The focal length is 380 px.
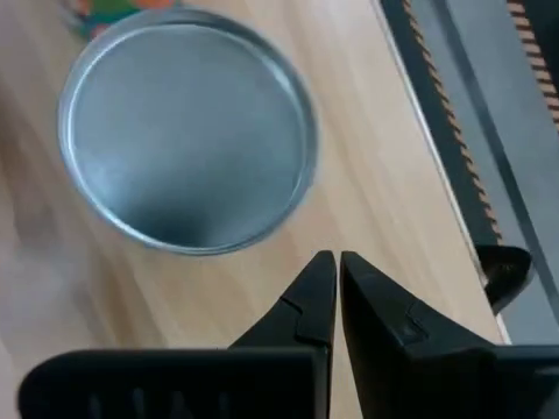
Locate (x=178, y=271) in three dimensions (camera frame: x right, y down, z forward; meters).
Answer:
(-0.049, 0.031, 0.192)

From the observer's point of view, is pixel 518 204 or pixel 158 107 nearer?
pixel 158 107

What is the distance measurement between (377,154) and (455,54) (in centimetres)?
147.1

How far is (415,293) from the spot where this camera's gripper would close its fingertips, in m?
0.148

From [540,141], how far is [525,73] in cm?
29.9

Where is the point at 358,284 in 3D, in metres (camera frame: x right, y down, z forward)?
(0.017, 0.017, 0.083)

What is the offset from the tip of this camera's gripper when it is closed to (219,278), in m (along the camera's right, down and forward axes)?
(-0.049, 0.017, 0.090)

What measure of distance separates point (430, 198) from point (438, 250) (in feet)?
0.114

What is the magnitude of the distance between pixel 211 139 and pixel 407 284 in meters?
0.175

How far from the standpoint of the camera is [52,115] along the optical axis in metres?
0.221

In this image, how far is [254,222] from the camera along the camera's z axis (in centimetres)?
10.6

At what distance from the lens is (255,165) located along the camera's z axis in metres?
0.108

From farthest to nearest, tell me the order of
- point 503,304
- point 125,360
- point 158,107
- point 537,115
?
1. point 537,115
2. point 503,304
3. point 158,107
4. point 125,360

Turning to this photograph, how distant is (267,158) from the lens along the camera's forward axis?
0.109 m

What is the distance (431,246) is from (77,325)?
0.214 metres

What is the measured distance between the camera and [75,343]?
214 mm

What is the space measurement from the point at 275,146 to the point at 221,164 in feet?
0.055

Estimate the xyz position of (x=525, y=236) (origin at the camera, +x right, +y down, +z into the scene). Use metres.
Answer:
(1.000, 0.111, 1.473)

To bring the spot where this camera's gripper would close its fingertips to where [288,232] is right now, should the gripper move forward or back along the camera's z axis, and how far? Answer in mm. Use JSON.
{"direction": "forward", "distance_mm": 104}

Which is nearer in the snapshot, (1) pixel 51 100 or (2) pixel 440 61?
(1) pixel 51 100

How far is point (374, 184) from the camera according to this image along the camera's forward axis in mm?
233

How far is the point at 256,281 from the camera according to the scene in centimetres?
20.4

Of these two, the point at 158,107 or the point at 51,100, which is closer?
the point at 158,107

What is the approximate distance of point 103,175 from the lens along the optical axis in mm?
96

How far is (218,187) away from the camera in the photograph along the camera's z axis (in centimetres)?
10.4

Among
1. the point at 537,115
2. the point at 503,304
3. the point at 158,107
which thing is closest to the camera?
the point at 158,107

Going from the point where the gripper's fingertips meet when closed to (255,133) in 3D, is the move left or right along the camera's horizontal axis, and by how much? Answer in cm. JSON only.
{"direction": "left", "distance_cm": 2.5}
